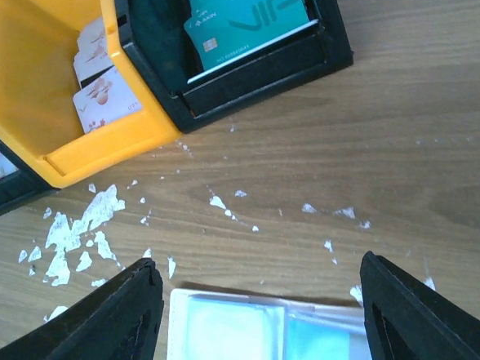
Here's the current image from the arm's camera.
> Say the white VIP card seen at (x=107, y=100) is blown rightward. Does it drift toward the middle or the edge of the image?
the middle
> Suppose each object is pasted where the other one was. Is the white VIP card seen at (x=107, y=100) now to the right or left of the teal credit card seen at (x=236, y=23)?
right
